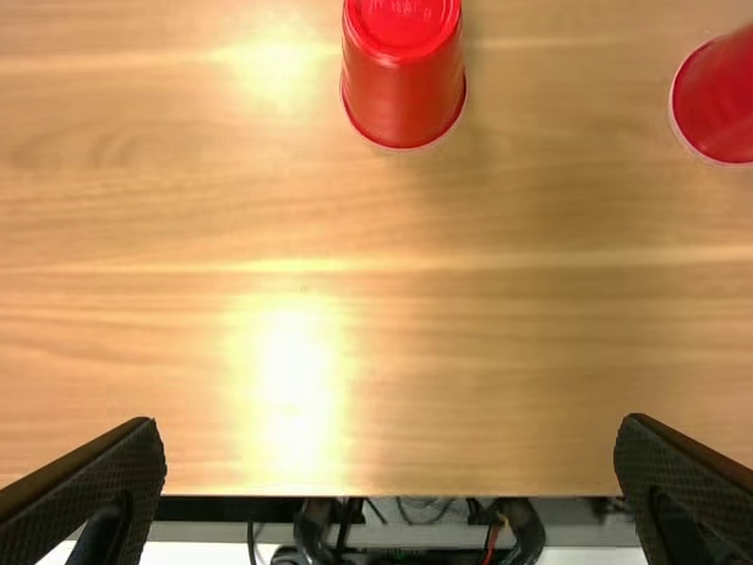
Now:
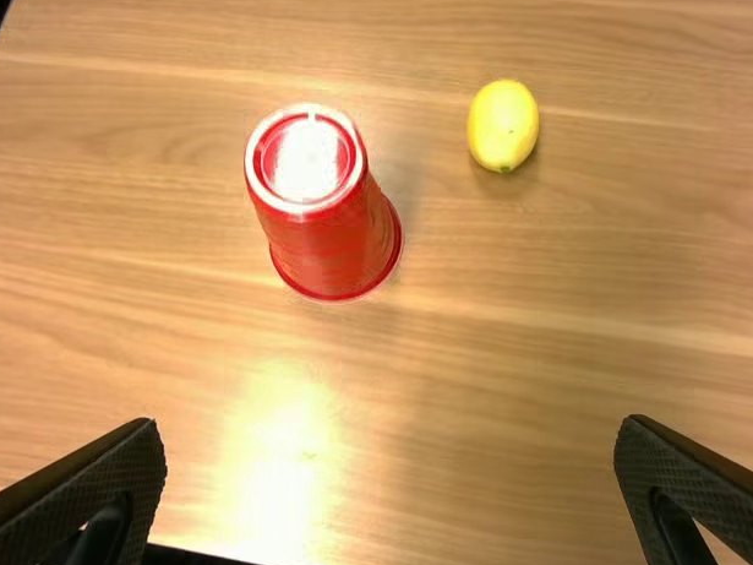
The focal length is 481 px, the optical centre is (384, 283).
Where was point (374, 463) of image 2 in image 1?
[346, 408]
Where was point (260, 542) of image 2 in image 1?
[266, 482]
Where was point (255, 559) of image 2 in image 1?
[265, 495]
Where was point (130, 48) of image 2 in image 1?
[21, 42]
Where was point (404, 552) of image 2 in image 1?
[382, 471]
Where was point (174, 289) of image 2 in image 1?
[140, 289]
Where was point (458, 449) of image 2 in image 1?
[415, 385]
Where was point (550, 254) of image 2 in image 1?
[477, 198]
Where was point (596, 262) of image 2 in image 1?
[520, 200]
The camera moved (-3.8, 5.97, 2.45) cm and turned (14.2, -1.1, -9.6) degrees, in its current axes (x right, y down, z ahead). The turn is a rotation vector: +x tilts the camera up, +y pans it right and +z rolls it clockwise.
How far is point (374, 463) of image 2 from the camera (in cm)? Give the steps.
In image 1: (346, 408)
Lens distortion: small
With the camera's turn undone = (346, 408) rotated by (-14.2, 1.1, 9.6) degrees = (319, 538)
Parallax in y = 538 - 463 = 75 px
Pixels from centre = 538 - 283 = 255 px
Depth = (focal length · move down - pixels from centre · move ahead) / parallax = (481 · 5.97 - 255 · 2.45) / 75 = (2871.57 - 624.75) / 75 = 2246.82 / 75 = 30.0 cm
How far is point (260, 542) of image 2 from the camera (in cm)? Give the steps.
In image 1: (266, 482)
Lens distortion: small
With the camera's turn undone = (266, 482) rotated by (-14.2, 1.1, 9.6) degrees = (213, 612)
Parallax in y = 612 - 542 = 70 px
Pixels from centre = 612 - 283 = 329 px
Depth = (focal length · move down - pixels from centre · move ahead) / parallax = (481 · 5.97 - 329 · 2.45) / 70 = (2871.57 - 806.05) / 70 = 2065.52 / 70 = 29.5 cm
